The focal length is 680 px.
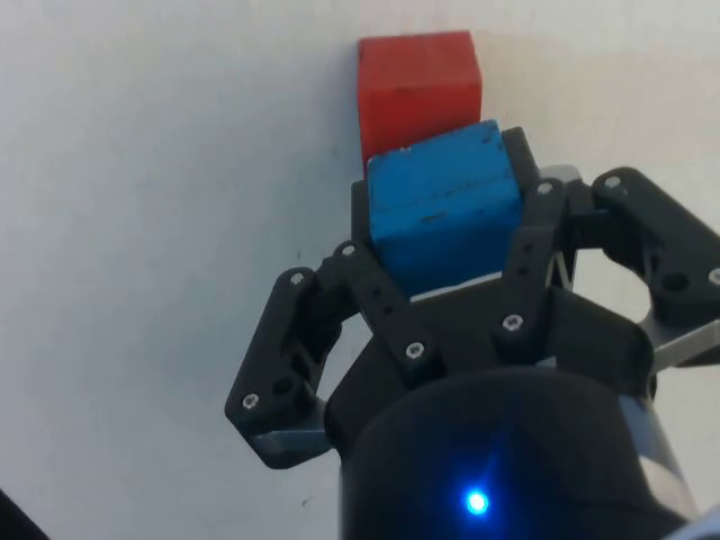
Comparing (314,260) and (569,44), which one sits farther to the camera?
(314,260)

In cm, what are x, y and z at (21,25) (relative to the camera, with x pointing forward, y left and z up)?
(30.0, 14.8, 11.2)

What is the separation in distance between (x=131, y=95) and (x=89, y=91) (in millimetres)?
19

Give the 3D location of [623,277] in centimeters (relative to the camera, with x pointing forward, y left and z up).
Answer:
(39.0, -14.8, 0.3)

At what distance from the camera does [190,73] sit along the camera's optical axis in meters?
0.31

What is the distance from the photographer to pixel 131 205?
36.0 centimetres

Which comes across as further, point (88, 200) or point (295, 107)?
point (88, 200)

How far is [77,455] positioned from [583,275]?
14.81 inches

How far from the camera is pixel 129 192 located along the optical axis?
1.165 ft

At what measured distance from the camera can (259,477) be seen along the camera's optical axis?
52.1 centimetres

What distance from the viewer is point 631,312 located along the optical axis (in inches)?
16.03

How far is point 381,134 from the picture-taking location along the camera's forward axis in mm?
277

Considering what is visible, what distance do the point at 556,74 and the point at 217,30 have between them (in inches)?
5.98

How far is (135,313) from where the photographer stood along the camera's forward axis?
0.41 m

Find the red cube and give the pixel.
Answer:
(417, 82)

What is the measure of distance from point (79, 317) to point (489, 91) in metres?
0.27

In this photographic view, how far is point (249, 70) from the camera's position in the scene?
0.31 meters

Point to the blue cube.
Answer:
[439, 201]

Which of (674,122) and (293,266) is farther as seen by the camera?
(293,266)
